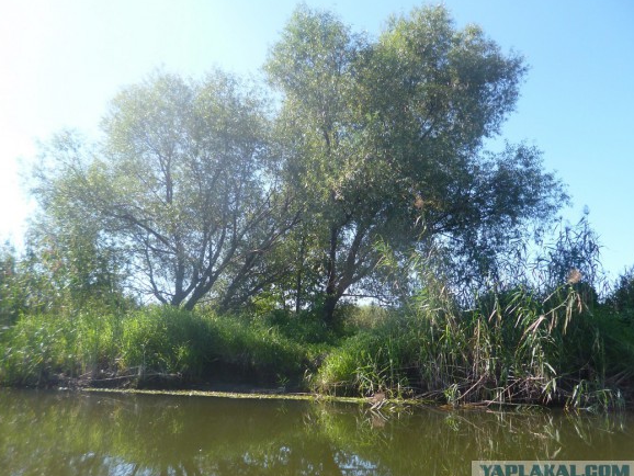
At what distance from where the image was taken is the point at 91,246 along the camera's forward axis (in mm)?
12329

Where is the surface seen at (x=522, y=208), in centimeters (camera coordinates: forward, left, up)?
(1365, -551, 78)

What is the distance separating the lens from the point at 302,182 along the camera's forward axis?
1252cm

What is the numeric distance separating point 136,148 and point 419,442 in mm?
10068

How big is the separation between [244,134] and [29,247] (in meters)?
6.06

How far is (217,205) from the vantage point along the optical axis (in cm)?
1286

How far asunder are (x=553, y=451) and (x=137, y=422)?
17.6 ft

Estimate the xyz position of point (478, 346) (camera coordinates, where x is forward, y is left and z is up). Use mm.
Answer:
(8249, -2628, -1757)

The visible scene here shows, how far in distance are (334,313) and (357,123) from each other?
17.2 feet

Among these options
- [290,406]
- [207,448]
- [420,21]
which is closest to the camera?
[207,448]

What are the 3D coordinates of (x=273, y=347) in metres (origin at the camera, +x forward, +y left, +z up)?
(10.15, 0.88, -2.20)

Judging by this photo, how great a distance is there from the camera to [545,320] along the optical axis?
27.0ft

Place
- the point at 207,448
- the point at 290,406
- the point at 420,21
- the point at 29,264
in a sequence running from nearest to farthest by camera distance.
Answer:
the point at 207,448 → the point at 290,406 → the point at 29,264 → the point at 420,21

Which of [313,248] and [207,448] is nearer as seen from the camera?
[207,448]

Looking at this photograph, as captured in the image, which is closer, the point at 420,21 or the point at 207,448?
the point at 207,448

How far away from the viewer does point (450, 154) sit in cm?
1251

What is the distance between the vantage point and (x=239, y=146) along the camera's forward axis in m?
12.8

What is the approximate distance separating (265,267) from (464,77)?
302 inches

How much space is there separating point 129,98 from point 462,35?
9383 mm

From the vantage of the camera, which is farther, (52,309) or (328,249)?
(328,249)

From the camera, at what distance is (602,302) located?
34.8 feet

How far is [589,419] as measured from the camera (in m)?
7.42

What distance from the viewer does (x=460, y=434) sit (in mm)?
6664
